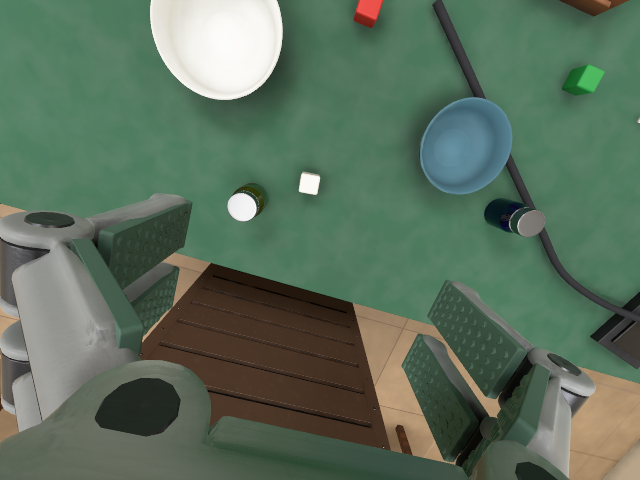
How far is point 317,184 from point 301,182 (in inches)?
0.92

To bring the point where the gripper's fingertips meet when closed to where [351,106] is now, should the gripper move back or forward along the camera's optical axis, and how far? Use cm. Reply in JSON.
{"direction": "forward", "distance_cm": 27.6}

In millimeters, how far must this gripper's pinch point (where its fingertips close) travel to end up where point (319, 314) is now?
752

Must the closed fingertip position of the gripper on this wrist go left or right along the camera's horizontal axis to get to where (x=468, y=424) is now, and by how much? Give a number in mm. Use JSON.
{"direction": "right", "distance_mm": 54}

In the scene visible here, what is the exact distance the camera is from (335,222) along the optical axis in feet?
1.499

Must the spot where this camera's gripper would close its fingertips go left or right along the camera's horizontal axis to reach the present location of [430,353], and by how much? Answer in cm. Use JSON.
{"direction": "right", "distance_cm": 5.3}

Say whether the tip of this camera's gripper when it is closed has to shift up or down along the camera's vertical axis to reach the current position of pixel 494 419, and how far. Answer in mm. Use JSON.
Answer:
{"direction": "down", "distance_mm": 37}

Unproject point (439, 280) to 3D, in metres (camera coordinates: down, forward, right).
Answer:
(0.071, 0.496, 0.210)

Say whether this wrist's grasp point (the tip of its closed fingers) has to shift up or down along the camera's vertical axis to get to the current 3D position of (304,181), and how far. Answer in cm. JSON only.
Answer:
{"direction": "up", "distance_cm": 10.8}

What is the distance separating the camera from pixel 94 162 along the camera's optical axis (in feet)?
1.370

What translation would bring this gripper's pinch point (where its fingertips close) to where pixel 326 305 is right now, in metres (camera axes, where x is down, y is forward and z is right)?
(0.189, 0.788, 0.026)

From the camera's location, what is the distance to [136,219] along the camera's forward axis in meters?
0.081

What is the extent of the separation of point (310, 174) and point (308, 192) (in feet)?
0.085

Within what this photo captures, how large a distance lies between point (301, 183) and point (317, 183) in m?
0.023

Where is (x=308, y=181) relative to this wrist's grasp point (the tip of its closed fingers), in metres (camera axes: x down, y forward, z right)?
(-0.108, 0.280, -0.012)

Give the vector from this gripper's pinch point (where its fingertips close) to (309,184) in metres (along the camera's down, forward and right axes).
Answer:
(-0.104, 0.282, -0.010)

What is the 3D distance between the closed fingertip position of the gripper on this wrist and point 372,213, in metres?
0.345

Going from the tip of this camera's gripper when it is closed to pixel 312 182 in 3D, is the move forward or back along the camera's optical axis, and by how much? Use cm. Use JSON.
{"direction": "forward", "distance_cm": 28.1}

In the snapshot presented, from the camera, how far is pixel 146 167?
422 millimetres

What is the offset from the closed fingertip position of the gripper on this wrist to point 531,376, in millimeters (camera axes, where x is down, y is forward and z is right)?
(11, -56, 58)
